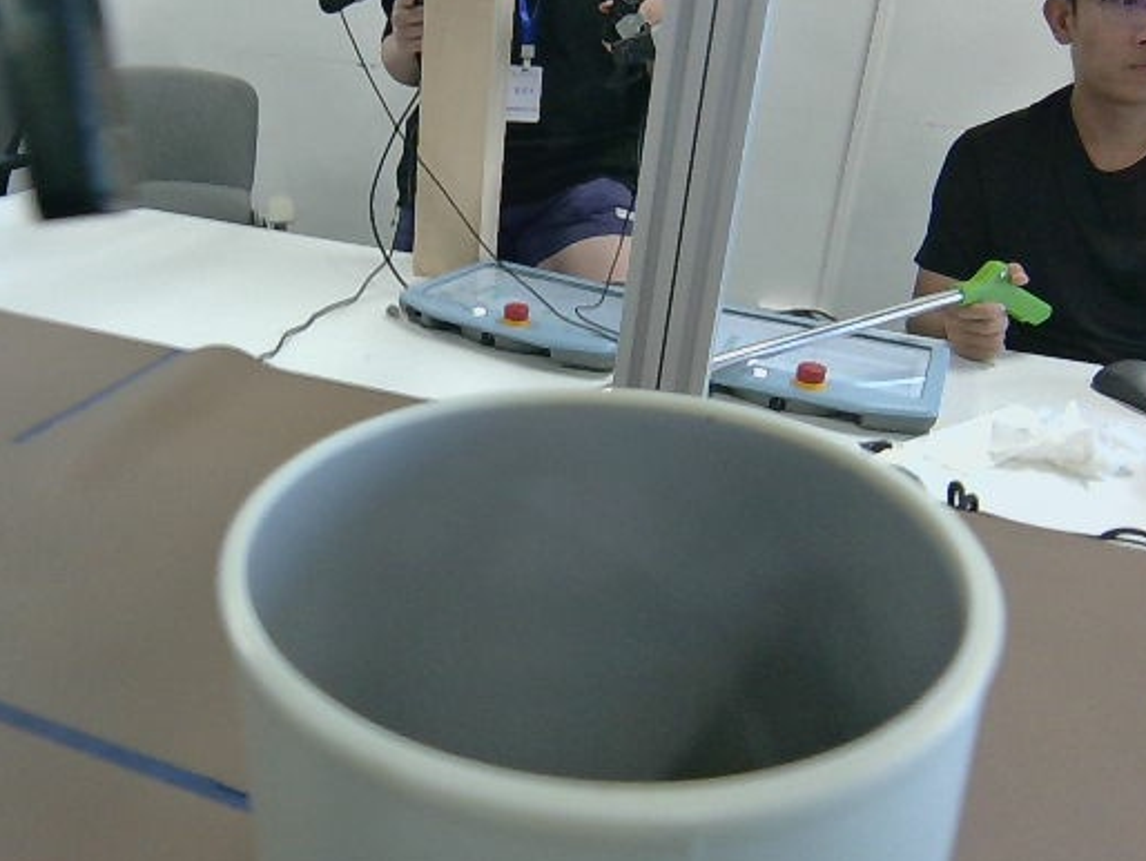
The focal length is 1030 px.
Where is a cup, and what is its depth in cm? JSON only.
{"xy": [618, 824], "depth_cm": 11.1}
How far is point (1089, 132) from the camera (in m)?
1.411
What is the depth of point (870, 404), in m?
1.023
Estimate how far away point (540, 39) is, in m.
1.621
